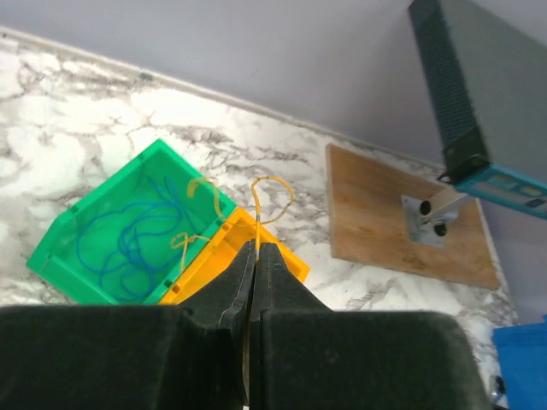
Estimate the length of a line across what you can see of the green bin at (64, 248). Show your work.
Physical size ≈ 12.0 cm
Edge pixels: (85, 195), (179, 274)
Size in the image = √((179 − 85)² + (274 − 195)²) = 123 px
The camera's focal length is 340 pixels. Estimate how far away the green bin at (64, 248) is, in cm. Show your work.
Distance from the camera = focal length × physical size / size in the image = 340 × 12.0 / 123 = 33.2 cm
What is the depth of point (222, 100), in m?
0.56
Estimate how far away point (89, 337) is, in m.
0.03
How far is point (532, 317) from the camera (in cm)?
72.4
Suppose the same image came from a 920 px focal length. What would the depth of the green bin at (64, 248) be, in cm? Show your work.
Distance from the camera = focal length × physical size / size in the image = 920 × 12.0 / 123 = 89.8 cm
